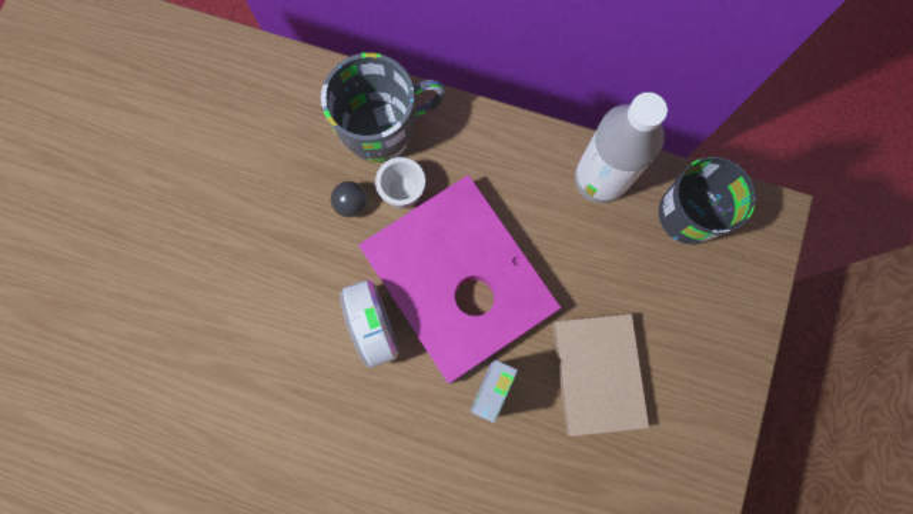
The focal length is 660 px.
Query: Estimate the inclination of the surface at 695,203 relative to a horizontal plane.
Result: approx. 0 degrees
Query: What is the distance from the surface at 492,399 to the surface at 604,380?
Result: approx. 0.141 m
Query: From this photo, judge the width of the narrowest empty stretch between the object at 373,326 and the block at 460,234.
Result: approx. 0.008 m
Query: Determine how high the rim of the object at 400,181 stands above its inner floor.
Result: approx. 0.036 m
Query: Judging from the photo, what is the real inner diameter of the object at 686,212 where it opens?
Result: approx. 0.076 m
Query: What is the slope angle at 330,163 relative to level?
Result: approx. 0 degrees
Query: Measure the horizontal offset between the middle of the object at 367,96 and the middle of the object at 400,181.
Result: approx. 0.077 m
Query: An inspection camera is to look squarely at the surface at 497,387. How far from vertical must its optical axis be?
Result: approx. 0 degrees
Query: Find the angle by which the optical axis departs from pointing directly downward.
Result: approx. 11 degrees
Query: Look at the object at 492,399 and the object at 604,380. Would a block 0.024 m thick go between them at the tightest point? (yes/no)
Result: yes
